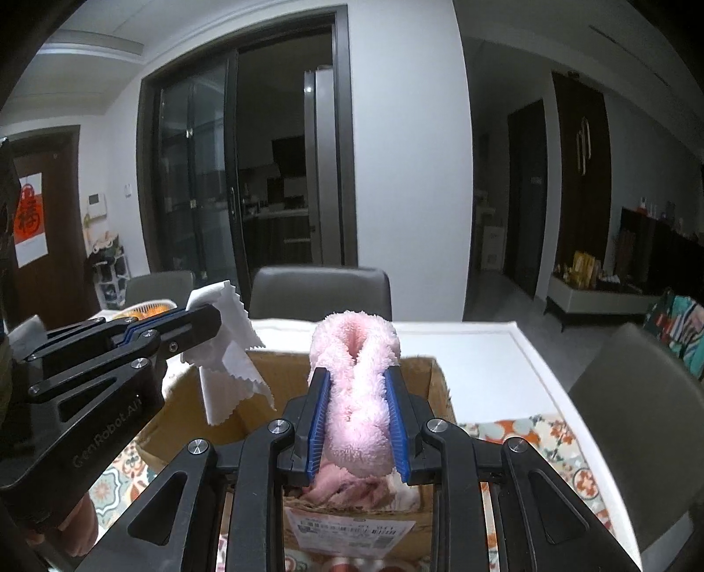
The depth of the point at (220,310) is 13 cm.
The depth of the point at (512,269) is 290 cm.
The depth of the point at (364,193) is 124 cm.
